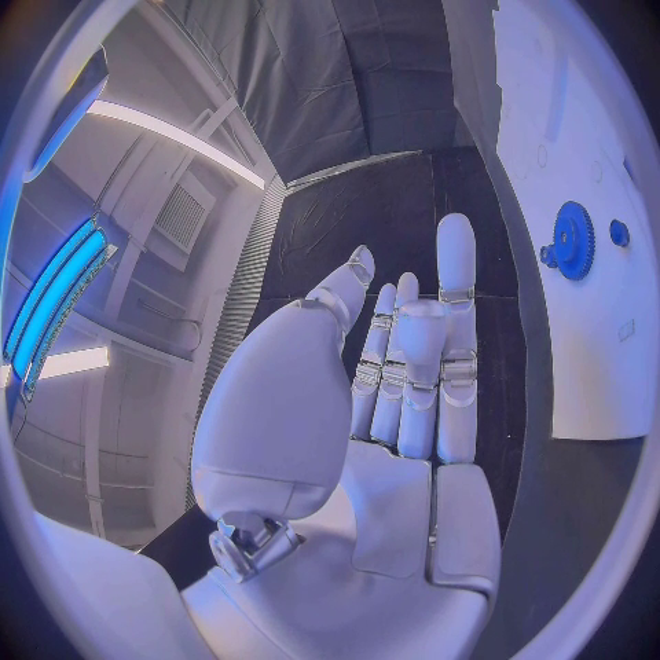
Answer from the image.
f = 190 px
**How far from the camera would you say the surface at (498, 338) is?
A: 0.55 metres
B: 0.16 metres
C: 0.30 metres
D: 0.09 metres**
A

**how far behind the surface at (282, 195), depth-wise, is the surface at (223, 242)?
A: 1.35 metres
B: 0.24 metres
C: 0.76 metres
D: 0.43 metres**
B

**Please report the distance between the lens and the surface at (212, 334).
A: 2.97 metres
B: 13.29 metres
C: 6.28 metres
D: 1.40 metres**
D

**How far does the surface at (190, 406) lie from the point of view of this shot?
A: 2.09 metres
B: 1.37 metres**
B

